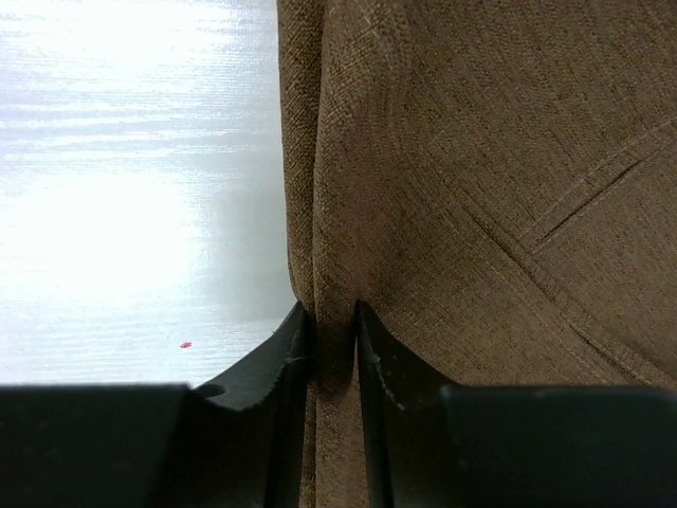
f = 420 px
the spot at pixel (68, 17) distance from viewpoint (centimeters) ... 11.2
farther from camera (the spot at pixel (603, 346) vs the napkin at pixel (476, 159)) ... spot at pixel (603, 346)
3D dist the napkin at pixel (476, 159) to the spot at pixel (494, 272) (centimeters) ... 4.3
